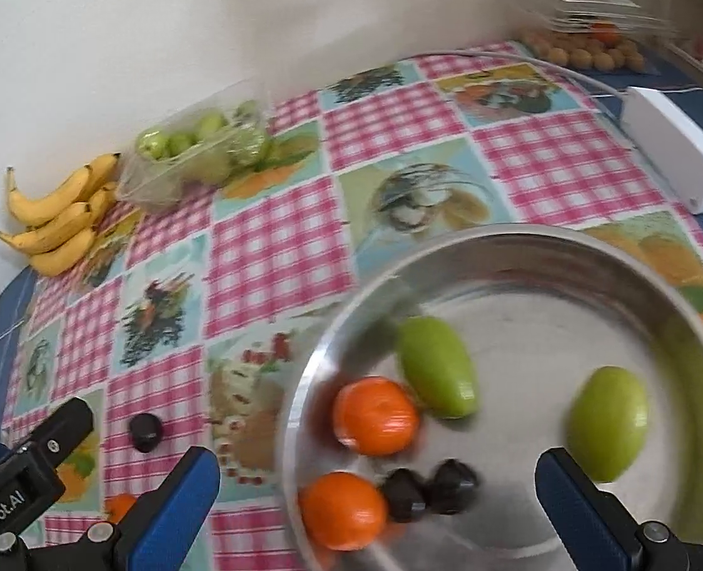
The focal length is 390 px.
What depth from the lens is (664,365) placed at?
0.153 m

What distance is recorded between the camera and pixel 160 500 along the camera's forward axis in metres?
0.074

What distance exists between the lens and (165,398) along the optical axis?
0.264 m

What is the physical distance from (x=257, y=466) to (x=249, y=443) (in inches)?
0.69

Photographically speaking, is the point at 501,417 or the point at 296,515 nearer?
the point at 296,515

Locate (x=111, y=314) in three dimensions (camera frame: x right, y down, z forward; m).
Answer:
(-0.253, 0.022, 0.347)

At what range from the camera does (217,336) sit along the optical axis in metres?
0.276

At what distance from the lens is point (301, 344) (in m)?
0.247

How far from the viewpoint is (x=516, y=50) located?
14.69 inches

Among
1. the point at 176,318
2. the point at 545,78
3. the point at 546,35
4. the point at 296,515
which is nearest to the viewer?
the point at 296,515

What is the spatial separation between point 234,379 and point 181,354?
64mm

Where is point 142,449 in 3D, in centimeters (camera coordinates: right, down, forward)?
(-15.5, 11.2, 23.0)

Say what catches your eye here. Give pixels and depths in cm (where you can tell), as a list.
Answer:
- white box [683,157]
- loose plum [147,433]: 23.1 cm

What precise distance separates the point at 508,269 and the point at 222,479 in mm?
221

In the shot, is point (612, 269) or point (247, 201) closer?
point (612, 269)

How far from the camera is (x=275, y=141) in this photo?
40.8 centimetres

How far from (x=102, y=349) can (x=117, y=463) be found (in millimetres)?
125

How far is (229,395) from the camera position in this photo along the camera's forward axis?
0.246 metres
